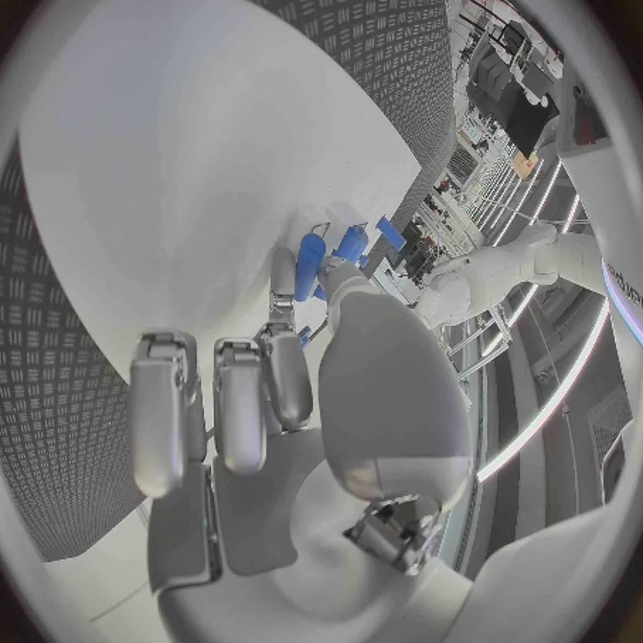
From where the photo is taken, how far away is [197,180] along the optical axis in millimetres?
47

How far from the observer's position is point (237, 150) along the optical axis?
0.051 meters

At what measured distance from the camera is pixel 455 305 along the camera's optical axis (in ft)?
1.096

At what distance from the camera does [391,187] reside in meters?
0.202

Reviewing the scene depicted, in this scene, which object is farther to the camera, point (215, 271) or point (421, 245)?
point (421, 245)

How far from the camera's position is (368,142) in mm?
105

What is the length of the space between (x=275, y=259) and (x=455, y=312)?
0.379 metres

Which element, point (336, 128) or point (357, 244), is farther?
point (357, 244)

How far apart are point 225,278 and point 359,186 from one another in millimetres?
117

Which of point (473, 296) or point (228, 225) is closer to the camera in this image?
point (228, 225)

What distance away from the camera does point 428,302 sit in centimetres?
35.9

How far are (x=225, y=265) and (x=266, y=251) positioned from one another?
0.090 ft

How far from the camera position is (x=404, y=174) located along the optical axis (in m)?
0.205

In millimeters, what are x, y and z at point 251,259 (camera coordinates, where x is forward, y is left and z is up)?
(98, 38, 27)

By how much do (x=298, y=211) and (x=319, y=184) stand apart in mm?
18

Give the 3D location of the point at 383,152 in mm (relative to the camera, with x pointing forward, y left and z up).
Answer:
(127, -52, 110)

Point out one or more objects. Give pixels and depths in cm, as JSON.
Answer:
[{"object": "board", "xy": [191, 164], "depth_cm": 4.2}]

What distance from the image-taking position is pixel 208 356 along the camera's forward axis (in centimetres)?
12.6
